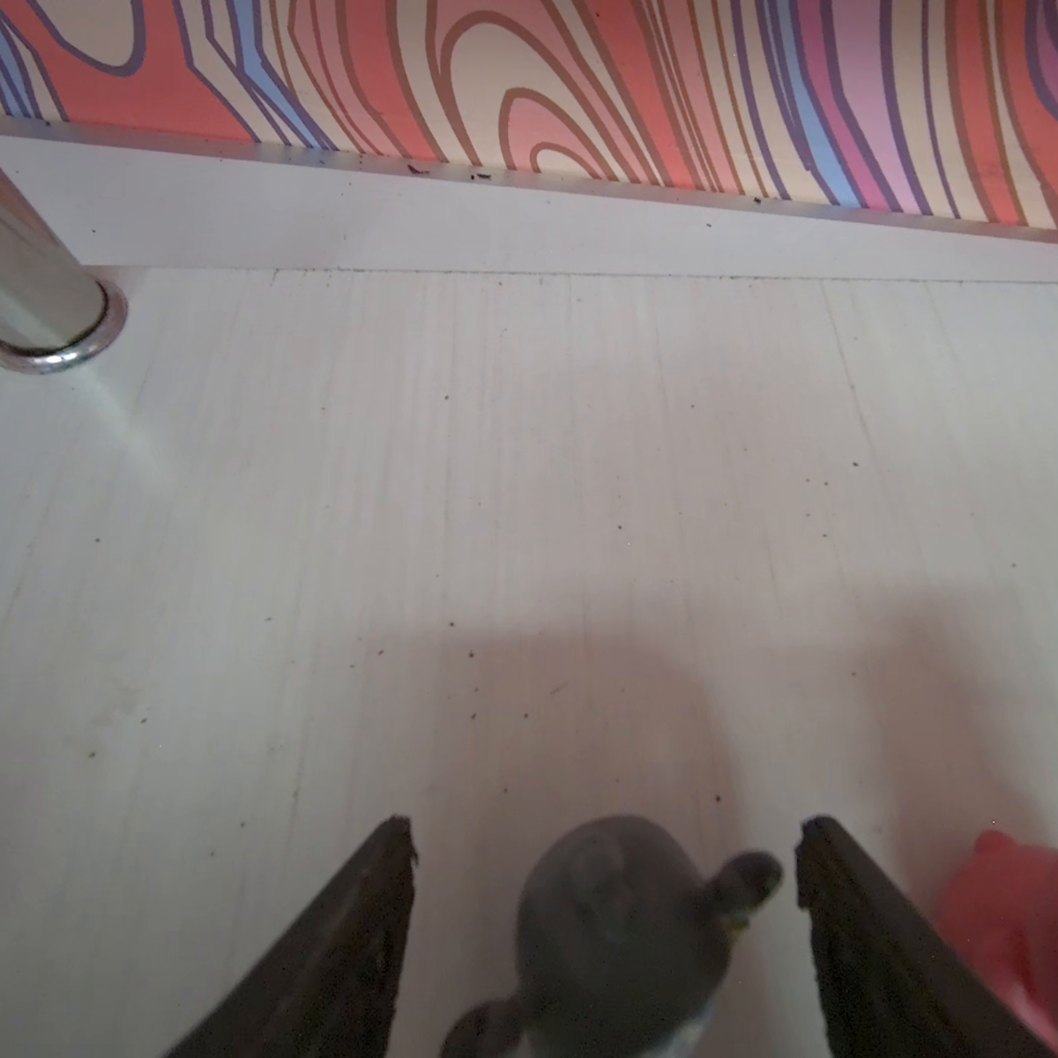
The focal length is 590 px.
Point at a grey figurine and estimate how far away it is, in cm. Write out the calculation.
Position in the image: (615, 926)
Edge pixels: (517, 911), (711, 1010)
Span in pixels = √((711 - 517)² + (1010 - 911)²) = 218 px
Physical span ≈ 2.7 cm
Distance from the camera = focal length × physical span / span in pixels = 590 × 2.7 / 218 = 7.3 cm
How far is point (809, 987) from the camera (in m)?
0.106
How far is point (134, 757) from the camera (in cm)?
11.1
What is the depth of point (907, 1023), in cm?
6.5
